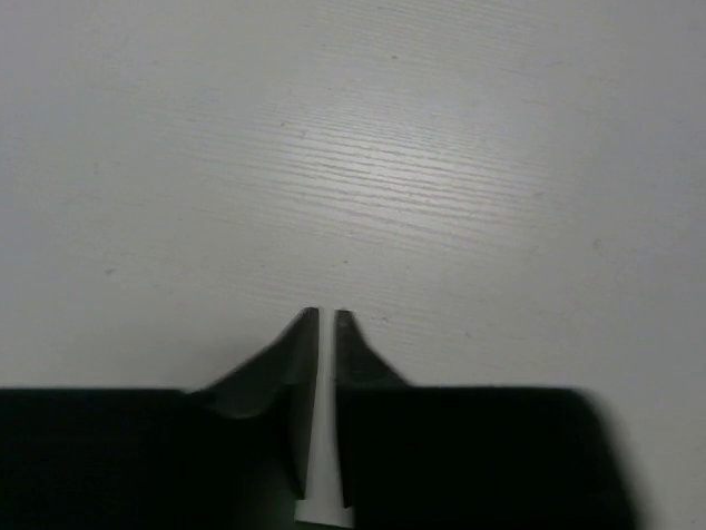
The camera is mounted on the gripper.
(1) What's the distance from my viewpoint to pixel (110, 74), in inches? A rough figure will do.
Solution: 10
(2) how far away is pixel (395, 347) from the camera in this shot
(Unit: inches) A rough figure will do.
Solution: 11
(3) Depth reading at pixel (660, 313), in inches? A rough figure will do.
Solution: 11
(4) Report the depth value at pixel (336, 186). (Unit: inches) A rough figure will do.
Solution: 11
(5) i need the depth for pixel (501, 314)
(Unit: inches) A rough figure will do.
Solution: 11
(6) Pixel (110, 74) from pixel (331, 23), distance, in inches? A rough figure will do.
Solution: 5
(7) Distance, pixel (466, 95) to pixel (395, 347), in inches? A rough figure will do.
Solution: 6
